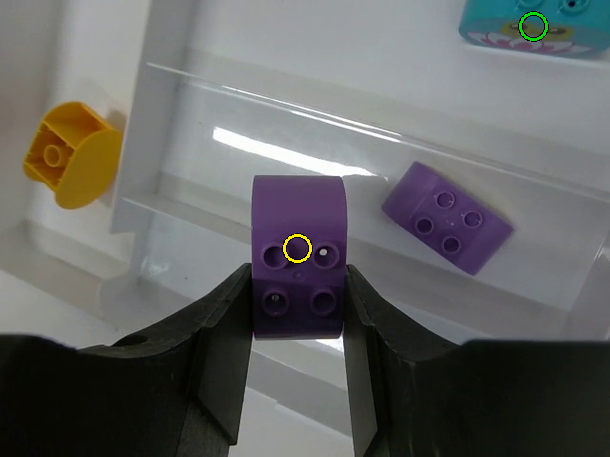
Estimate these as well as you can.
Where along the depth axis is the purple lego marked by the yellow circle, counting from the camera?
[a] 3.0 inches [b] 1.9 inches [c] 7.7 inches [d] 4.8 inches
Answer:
d
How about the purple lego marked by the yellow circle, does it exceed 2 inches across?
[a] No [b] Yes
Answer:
a
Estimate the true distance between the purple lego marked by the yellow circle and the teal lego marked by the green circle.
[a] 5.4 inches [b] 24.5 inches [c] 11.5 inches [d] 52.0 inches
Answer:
a
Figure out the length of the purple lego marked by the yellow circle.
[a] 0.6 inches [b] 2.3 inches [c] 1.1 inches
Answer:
b
